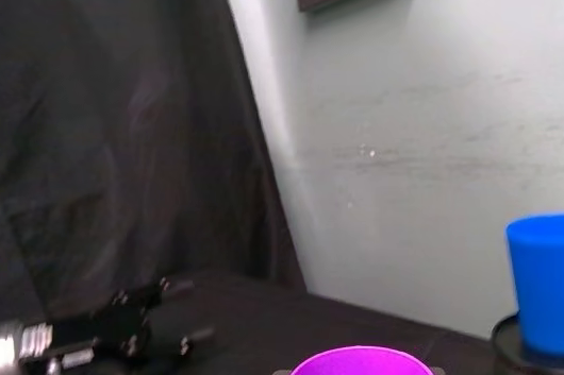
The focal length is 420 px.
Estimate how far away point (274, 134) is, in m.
1.05
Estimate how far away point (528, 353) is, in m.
0.28
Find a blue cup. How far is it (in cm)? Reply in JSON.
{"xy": [559, 252], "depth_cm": 24.6}
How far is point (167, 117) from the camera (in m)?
0.84
